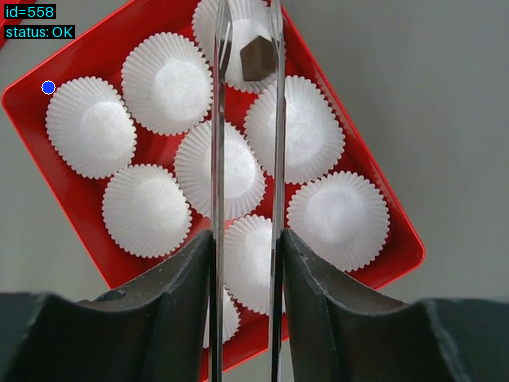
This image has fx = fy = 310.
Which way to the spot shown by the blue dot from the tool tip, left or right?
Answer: left
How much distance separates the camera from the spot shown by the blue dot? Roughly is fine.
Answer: 23 centimetres
